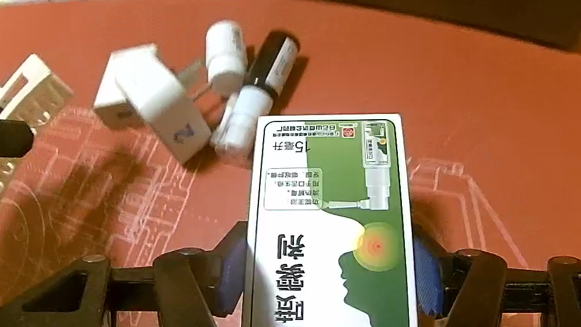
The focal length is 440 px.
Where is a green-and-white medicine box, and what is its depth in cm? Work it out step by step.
Pixel: (330, 233)
Endpoints: (247, 236), (412, 233)
Span in the image = sqrt((412 - 247)^2 + (236 - 233)^2) = 165 px
Actual span ≈ 4.8 cm
Depth = focal length * actual span / span in the image = 440 * 4.8 / 165 = 12.8 cm
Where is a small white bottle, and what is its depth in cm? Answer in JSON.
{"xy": [224, 51], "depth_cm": 27.0}
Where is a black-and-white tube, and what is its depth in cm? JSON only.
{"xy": [272, 69], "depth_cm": 26.1}
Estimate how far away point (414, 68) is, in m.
0.275
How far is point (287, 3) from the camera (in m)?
0.328
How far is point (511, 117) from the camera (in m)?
0.244
